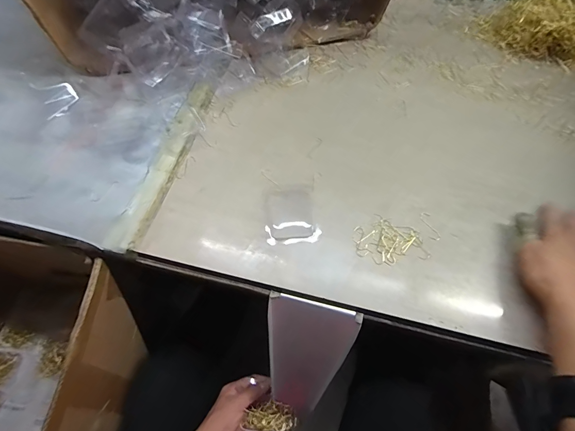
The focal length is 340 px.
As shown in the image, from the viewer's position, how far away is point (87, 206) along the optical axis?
474 mm

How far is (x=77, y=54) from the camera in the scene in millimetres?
569

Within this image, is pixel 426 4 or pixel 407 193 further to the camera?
pixel 426 4

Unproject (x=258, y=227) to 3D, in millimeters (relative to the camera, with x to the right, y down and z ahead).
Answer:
(-40, 17, 465)

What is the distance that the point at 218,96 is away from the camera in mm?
584

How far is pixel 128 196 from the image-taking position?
48.4 cm

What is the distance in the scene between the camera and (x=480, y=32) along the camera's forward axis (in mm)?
666

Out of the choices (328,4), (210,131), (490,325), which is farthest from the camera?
(328,4)

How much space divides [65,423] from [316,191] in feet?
1.40

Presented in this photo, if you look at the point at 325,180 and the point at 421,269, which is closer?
the point at 421,269

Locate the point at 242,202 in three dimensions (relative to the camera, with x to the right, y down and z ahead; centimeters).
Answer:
(-6.4, -1.8, 48.0)

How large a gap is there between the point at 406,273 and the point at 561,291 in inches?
6.37

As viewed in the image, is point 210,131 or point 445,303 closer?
point 445,303

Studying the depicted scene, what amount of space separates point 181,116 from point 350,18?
37.6 centimetres

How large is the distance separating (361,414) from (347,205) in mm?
337

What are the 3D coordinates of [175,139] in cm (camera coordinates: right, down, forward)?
(-17.6, -11.9, 53.7)

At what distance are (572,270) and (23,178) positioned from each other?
2.383ft

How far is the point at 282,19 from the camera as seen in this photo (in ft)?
1.93

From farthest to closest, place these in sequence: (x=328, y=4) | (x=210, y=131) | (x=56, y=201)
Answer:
(x=328, y=4) > (x=210, y=131) > (x=56, y=201)

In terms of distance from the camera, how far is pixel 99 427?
470mm

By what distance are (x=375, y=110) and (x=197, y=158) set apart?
304 millimetres

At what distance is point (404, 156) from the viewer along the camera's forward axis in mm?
528

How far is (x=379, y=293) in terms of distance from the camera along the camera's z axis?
419 millimetres
